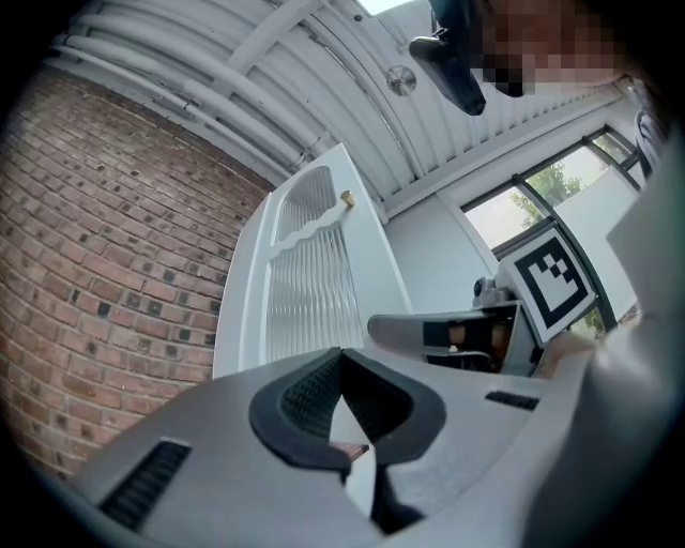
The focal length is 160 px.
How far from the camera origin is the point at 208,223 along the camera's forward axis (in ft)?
1.945

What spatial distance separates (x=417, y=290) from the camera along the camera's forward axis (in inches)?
55.00

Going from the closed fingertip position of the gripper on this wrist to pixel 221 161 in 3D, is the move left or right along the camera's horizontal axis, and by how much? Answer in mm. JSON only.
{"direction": "left", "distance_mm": 782}

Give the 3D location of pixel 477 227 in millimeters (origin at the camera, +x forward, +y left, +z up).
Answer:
(1491, -1544, 507)

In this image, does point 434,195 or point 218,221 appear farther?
point 434,195

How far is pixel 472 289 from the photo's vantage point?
43.48 inches

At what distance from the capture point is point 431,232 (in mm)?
1495

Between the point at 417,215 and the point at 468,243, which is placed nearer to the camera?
the point at 468,243

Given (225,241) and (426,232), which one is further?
(426,232)

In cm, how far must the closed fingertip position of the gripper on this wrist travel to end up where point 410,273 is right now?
153.9

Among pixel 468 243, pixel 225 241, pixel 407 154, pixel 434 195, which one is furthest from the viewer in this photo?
pixel 434 195

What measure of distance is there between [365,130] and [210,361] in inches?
72.65

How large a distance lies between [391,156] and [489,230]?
4.418ft

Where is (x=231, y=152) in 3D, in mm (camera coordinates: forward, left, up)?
(841, 771, 834)

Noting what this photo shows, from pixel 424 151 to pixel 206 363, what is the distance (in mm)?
2240

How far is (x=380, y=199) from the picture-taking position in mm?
1849

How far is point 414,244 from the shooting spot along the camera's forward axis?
157.7 centimetres

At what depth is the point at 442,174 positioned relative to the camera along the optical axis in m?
1.448

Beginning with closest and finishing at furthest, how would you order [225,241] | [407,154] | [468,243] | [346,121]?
[225,241] → [346,121] → [468,243] → [407,154]

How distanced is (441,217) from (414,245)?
0.413 m

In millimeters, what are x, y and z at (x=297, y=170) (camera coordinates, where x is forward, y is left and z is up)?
(1048, 332, 742)

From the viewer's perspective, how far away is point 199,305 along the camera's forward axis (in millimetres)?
458

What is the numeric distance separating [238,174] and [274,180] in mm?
309

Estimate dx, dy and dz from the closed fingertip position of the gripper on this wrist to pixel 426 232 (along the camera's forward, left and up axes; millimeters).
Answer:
(1423, -860, 457)

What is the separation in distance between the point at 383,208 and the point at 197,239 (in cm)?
170.1

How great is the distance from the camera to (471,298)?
109.0 centimetres

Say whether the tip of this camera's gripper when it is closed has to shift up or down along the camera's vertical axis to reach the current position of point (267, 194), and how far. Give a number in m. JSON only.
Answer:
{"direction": "up", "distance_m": 0.602}
